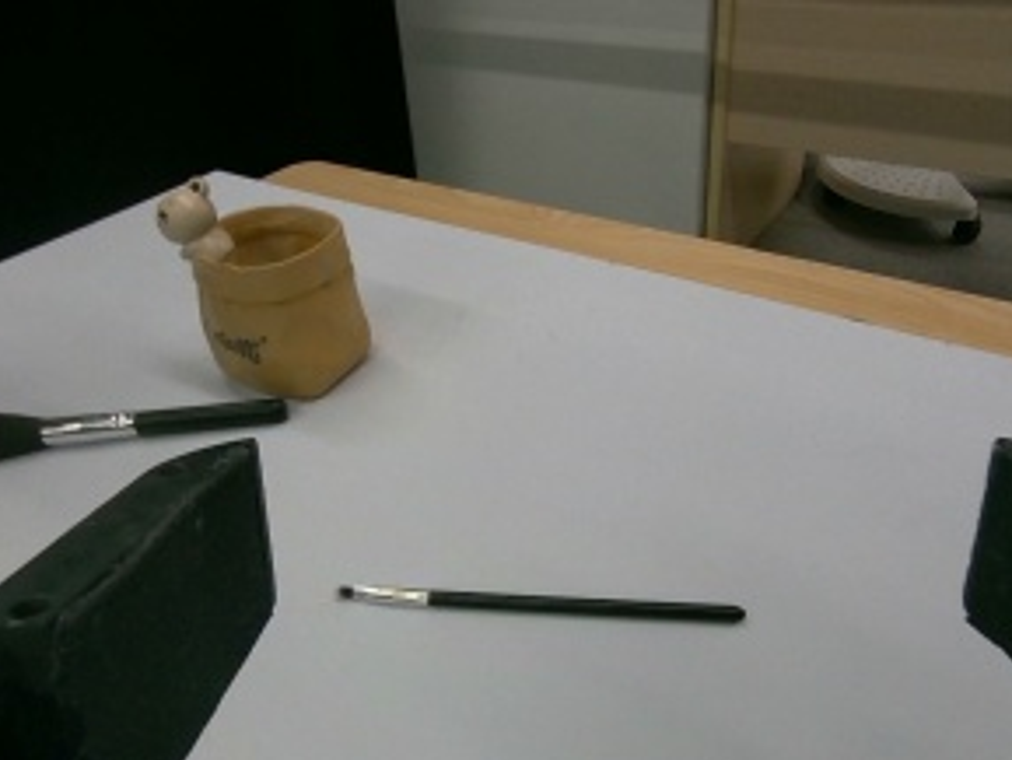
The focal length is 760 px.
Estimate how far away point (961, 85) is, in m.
1.231
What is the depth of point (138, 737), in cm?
6.7
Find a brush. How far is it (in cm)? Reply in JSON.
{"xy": [15, 436], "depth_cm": 36.4}
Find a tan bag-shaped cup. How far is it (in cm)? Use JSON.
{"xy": [278, 292], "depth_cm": 35.3}
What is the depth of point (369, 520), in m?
0.320
